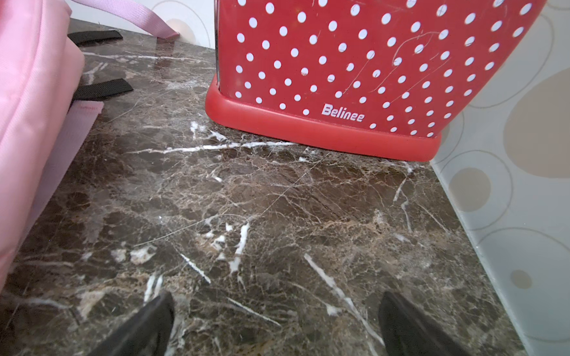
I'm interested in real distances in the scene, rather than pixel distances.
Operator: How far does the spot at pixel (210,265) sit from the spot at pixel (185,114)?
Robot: 16.8 cm
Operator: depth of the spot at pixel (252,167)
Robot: 22.6 cm
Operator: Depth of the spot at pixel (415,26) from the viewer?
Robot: 16.8 cm
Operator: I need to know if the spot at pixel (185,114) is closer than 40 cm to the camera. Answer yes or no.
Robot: yes
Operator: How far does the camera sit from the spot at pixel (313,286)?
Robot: 17.0 cm
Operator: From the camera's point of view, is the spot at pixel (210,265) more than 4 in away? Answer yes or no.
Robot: yes
